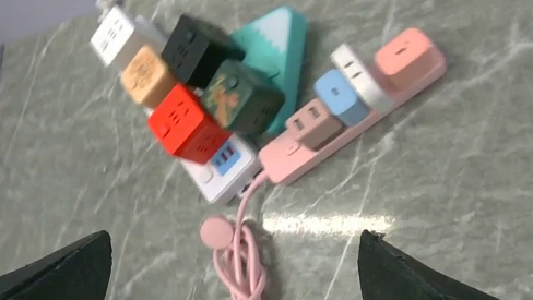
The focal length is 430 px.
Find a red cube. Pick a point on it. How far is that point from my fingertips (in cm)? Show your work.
Where the fingertips would meet: at (232, 242), depth ≈ 14.9 cm
Red cube: at (189, 135), depth ≈ 44.9 cm
Ahead = object depth - fingertip depth = 44.9 - 14.9 = 30.0 cm
Right of the fingertips ≈ -5.5 cm
Down from the fingertips ≈ -7.4 cm
Straight-line distance = √(ahead² + right² + down²) = √(30.0² + (-5.5)² + (-7.4)²) = 31.4 cm
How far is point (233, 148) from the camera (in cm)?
48.8
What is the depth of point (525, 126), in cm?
37.0
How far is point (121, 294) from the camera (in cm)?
58.5
